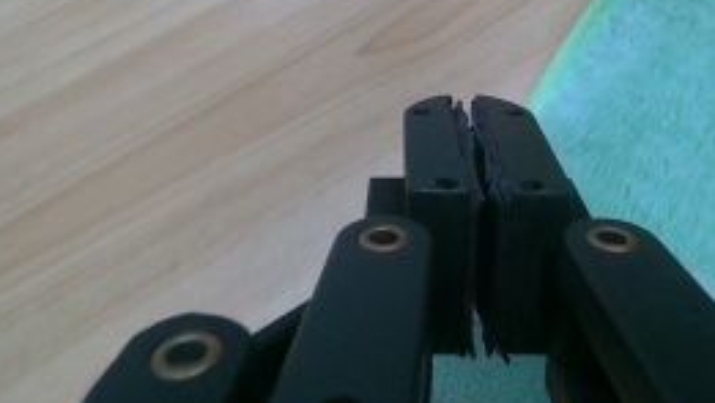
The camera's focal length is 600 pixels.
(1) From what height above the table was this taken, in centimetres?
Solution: 16.0 cm
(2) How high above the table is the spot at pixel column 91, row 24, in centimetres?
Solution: 0.0 cm
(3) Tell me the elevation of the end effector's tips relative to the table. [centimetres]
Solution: 5.5 cm
